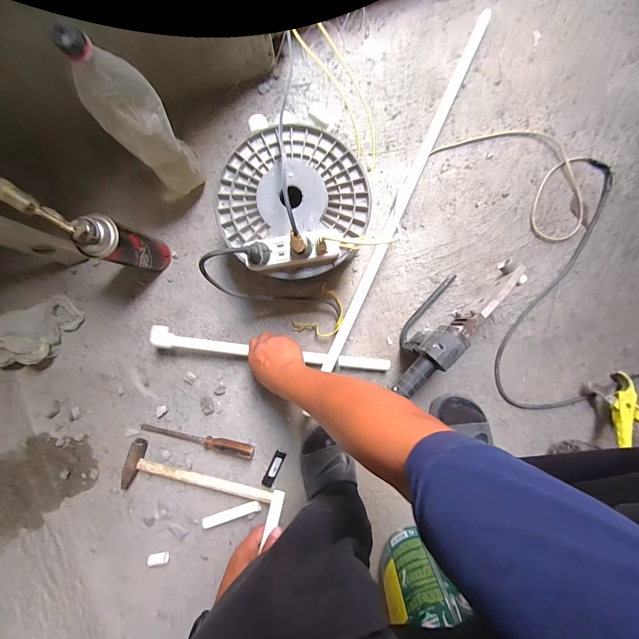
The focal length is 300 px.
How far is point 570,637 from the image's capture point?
5.06 inches

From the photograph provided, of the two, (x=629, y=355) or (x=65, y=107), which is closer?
(x=65, y=107)

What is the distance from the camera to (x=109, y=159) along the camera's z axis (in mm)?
621

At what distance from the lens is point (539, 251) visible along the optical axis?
1.988 ft

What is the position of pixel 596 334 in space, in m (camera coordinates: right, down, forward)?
(0.566, 0.031, 0.607)

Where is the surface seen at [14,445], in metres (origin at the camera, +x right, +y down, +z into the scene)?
(-0.607, 0.250, 0.593)

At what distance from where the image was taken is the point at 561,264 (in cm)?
60.6

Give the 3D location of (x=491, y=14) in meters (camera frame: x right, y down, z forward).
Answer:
(0.348, -0.615, 0.600)

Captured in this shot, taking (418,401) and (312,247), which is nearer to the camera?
(312,247)

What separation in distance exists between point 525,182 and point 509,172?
3.9 centimetres

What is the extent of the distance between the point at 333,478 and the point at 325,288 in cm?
36.5

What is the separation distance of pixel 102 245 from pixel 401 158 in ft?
1.84

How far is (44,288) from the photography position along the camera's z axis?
633 millimetres

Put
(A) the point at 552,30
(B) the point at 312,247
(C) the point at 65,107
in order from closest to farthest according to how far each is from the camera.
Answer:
(B) the point at 312,247 → (C) the point at 65,107 → (A) the point at 552,30

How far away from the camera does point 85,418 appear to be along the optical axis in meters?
0.63

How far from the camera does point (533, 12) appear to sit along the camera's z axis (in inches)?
23.85

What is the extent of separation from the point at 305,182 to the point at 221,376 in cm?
40.7

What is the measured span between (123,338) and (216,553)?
50.8 cm

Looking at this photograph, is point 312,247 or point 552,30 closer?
point 312,247

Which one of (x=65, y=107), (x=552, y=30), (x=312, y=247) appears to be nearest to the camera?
(x=312, y=247)

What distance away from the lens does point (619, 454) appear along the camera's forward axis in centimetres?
31.2

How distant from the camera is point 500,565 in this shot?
158 millimetres

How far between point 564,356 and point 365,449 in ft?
1.84
